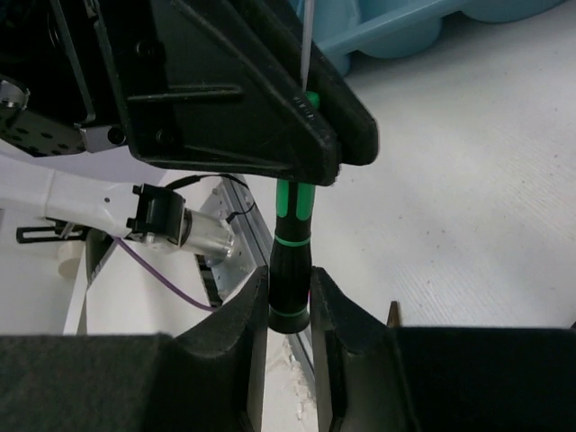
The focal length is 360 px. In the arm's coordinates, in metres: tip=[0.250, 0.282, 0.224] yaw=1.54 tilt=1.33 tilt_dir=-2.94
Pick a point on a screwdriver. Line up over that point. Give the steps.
Screwdriver: pixel (292, 244)
Going straight down, the gripper lands at: (473, 320)
Gap right in the image ≈ 0.020 m, ignoring height (the point only appears left of the landing spot because of the viewpoint)
Gap up in the image ≈ 0.004 m
Image right, in the arm's axes = (cos(yaw), sin(yaw)) = (cos(1.54), sin(1.54)) = (0.031, 1.000)
Image up, in the arm's axes = (-sin(yaw), cos(yaw)) = (-1.000, 0.031)
Move = gap right × image right + gap up × image up = 0.020 × (0.031, 1.000) + 0.004 × (-1.000, 0.031) = (-0.003, 0.020) m
Target = tip + move = (0.250, 0.282) + (-0.003, 0.020) = (0.247, 0.302) m
Distance to move = √((-0.003)² + 0.020²) = 0.02022 m
Lined up to begin with (within 0.02 m)? 0.02022 ≥ 0.02, so no
